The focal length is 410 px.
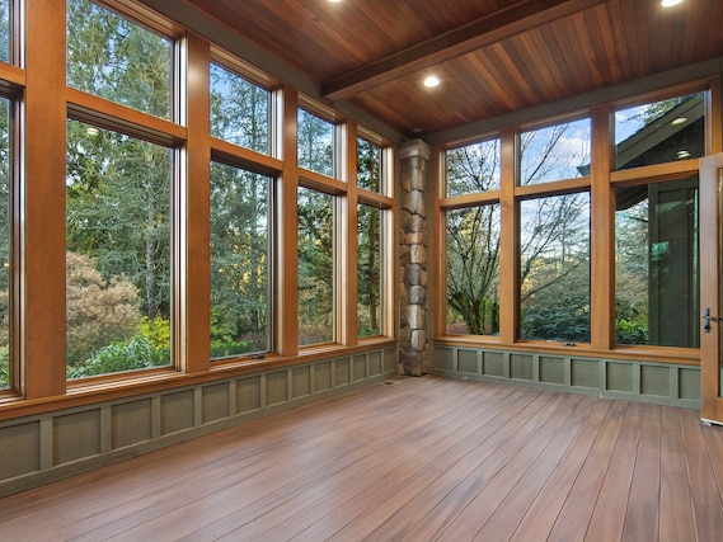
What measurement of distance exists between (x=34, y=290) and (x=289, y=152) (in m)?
2.61

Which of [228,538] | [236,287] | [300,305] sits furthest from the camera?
[300,305]

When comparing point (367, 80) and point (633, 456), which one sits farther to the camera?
point (367, 80)

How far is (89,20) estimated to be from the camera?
286cm

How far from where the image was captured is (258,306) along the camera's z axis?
161 inches

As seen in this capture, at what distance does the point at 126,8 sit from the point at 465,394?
16.4 ft

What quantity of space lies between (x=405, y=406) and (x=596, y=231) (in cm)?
308

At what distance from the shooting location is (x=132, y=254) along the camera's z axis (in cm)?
308

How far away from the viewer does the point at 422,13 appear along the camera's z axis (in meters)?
3.48

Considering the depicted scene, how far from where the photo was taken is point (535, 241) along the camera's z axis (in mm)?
5489

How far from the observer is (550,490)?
2558 millimetres

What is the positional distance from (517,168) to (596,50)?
167 centimetres

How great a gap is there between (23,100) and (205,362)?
2238 mm

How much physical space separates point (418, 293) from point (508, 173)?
2034 millimetres

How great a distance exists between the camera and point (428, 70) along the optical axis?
4.34m

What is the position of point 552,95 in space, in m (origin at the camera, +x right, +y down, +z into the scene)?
(2.32, -2.14, 5.06)

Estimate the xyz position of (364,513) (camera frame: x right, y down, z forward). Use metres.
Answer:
(0.01, 1.34, 2.24)

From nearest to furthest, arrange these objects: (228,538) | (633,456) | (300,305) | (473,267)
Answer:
(228,538), (633,456), (300,305), (473,267)

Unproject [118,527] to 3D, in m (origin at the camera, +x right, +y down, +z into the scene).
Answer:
(-1.25, 1.32, 2.03)

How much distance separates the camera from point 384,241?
5.88 m

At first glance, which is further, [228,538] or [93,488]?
[93,488]

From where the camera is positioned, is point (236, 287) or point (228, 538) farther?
point (236, 287)

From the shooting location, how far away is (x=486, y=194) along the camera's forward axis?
18.7 ft
